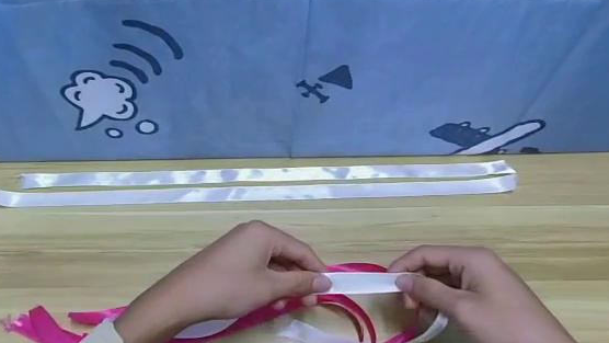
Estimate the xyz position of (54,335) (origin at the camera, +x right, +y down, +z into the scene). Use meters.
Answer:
(-0.229, 0.166, 0.468)

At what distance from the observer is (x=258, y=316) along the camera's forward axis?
499 mm

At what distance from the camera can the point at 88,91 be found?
1.617ft

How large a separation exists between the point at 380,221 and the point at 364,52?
20.0cm

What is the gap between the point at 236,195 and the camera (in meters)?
0.572

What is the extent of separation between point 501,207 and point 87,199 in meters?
0.445

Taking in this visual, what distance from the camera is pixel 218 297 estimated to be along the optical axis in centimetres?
37.1

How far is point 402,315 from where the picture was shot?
1.705 ft

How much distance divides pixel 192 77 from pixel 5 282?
0.287m

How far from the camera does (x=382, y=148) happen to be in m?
0.602

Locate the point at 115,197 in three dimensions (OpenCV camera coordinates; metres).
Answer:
(-0.204, 0.031, 0.549)

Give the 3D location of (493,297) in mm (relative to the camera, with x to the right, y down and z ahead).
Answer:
(131, 97, 388)

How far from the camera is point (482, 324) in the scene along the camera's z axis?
1.245 feet

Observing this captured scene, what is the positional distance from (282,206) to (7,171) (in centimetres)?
31.8

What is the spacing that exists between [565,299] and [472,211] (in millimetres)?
122

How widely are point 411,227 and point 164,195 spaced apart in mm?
267

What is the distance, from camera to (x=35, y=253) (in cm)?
51.4

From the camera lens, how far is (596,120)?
59.9cm
